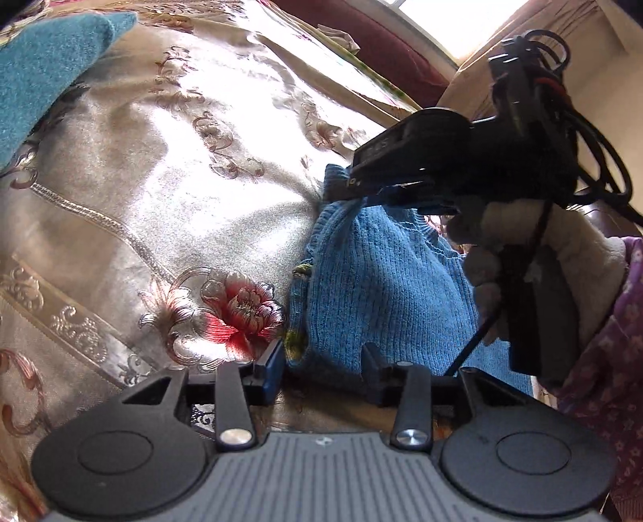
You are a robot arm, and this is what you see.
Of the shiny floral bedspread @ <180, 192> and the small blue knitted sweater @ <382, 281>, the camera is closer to the shiny floral bedspread.
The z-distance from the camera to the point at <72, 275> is 101 mm.
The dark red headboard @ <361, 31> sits 1461 mm from the camera.
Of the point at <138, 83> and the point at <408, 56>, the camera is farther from the point at <408, 56>.
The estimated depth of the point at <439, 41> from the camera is 1582 mm.
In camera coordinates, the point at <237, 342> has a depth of 151 mm.
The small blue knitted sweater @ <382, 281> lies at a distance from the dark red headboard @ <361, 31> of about 2058 mm.
